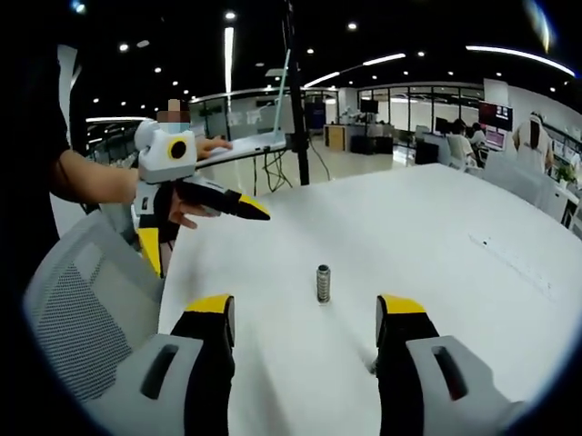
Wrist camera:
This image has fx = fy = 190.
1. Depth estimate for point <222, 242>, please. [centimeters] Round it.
36 cm or so.
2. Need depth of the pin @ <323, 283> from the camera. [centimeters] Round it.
That's 22 cm.
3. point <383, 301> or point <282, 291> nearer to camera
Closer: point <383, 301>
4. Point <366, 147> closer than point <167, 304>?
No.
